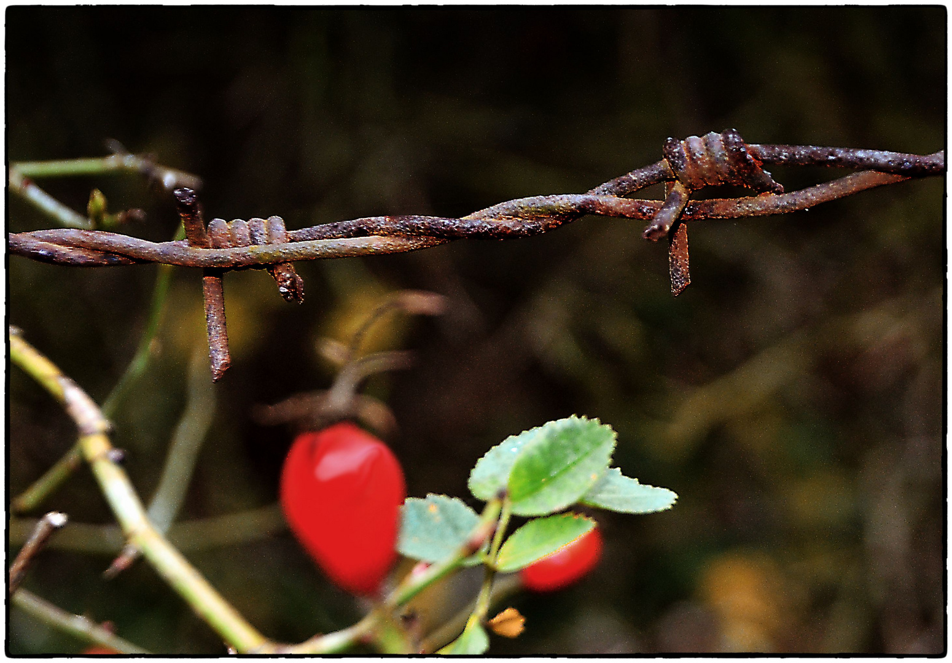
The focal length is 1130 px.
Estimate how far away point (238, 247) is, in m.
0.135
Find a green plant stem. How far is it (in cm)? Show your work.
Location: (132, 502)
Edges: (12, 334), (241, 651)
Apparent span = sqrt((241 - 12)^2 + (651 - 334)^2) = 391 px
Real span ≈ 5.9 cm
Distance = focal length * real span / apparent span = 1130 * 5.9 / 391 = 17.1 cm
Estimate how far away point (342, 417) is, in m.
0.203
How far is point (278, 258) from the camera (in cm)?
13.3
